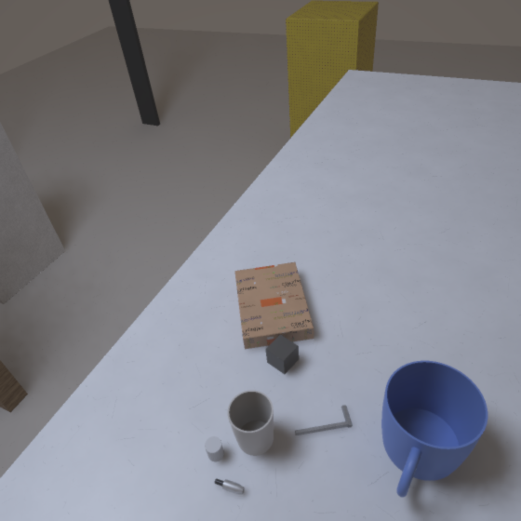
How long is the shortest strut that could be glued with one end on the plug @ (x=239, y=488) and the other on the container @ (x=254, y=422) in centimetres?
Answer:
3
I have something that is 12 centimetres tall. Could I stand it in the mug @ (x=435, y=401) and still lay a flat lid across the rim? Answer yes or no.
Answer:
No.
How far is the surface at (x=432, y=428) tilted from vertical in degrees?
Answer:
90
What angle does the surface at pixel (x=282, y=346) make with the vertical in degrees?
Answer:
90
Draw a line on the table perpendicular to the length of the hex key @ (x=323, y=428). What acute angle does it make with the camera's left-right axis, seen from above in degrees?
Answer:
86
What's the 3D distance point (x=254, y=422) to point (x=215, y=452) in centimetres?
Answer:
6
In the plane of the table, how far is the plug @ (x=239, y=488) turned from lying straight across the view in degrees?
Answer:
19
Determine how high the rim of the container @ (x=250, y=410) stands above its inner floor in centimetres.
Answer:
6
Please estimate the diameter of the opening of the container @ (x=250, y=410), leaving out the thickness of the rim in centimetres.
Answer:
5
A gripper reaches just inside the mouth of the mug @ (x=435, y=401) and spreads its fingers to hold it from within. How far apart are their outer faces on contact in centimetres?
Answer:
9
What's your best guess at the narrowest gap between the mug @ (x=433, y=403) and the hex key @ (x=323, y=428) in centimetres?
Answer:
3
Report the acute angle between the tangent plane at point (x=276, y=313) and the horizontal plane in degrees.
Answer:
0
